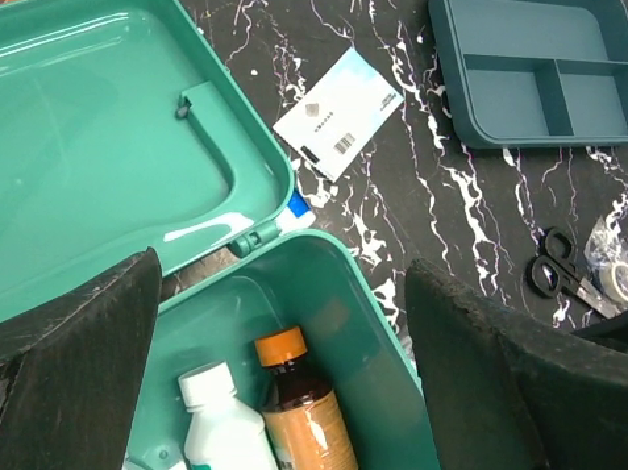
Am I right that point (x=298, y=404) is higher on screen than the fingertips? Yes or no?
no

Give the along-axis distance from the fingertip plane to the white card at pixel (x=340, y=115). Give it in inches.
8.6 in

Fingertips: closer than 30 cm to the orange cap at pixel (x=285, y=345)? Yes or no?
yes

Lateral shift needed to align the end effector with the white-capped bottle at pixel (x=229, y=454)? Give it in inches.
1.1 in left

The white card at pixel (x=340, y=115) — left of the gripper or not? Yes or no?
no

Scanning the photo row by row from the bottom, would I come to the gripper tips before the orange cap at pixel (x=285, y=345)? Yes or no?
no

